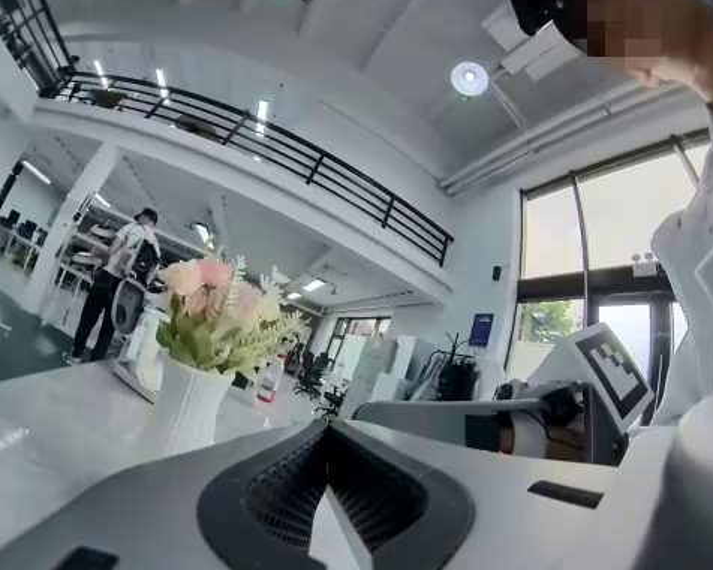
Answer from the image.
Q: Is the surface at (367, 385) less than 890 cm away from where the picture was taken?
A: yes
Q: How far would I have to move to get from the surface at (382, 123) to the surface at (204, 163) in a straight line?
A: 325 cm
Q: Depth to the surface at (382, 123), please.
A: 394 cm
